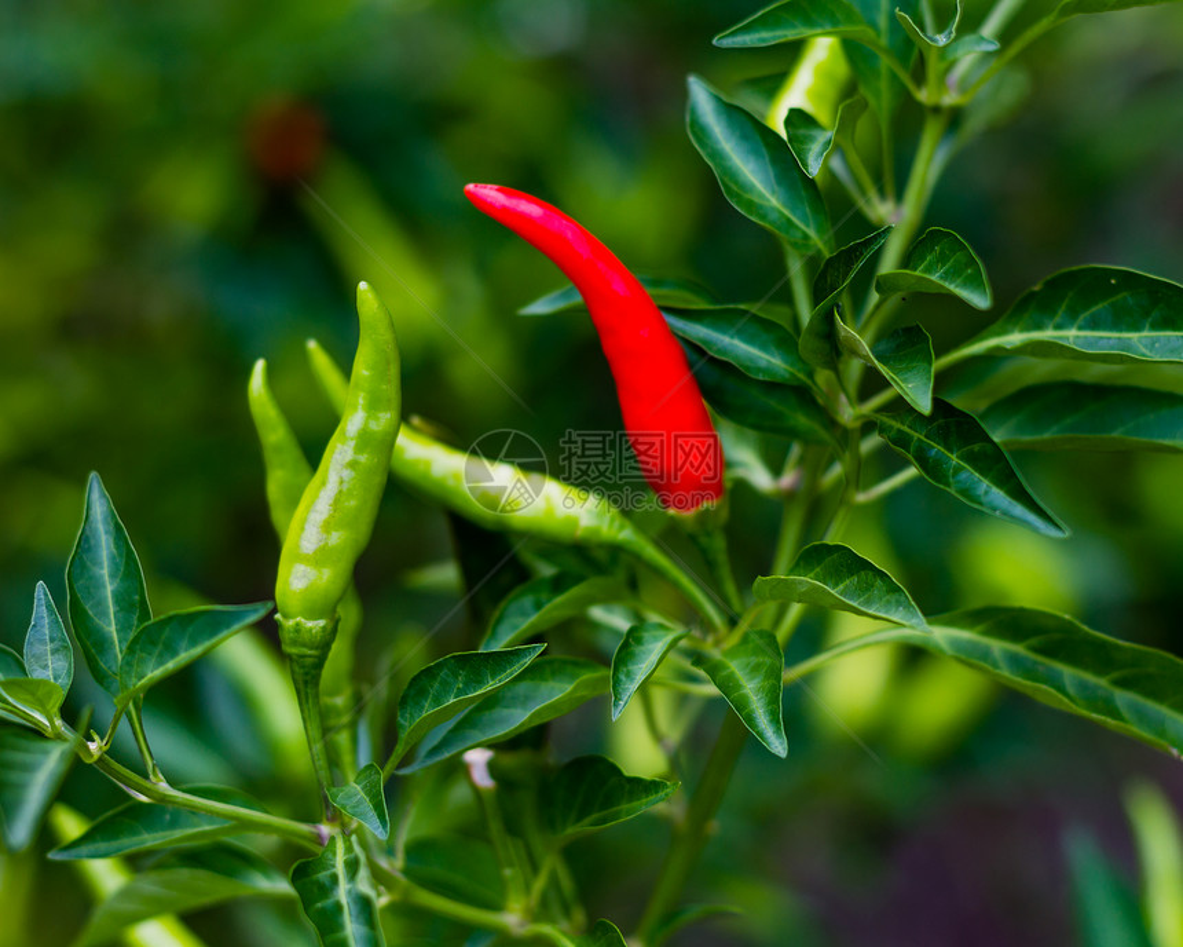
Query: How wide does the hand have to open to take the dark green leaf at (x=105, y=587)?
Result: approximately 9 mm
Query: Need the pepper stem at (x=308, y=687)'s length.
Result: approximately 24 mm
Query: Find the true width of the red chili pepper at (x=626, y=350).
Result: approximately 8 mm
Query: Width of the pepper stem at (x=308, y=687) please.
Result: approximately 3 mm
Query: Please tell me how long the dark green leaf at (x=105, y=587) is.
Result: approximately 26 mm
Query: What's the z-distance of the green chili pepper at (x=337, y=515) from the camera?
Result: approximately 208 mm
